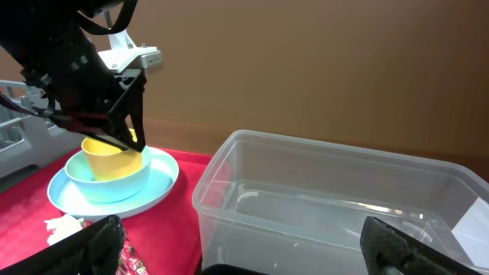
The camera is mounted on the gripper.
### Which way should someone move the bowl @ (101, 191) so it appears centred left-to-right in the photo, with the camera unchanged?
right

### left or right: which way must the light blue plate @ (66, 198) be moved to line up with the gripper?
right

